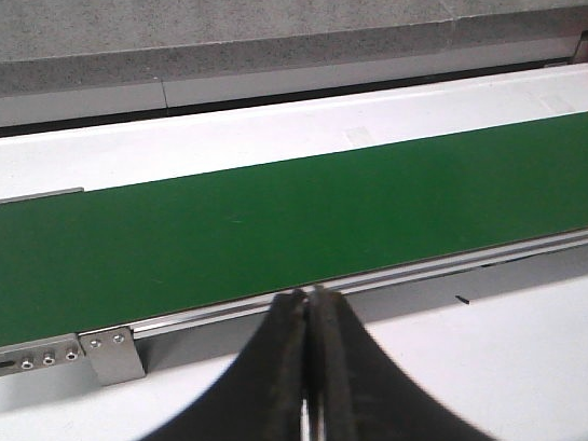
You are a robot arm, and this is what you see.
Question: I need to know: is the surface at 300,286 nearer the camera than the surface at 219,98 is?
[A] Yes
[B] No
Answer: A

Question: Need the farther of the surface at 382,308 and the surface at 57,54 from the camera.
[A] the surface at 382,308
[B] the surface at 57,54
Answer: B

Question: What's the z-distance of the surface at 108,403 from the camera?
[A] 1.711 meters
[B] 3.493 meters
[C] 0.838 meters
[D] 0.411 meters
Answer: D

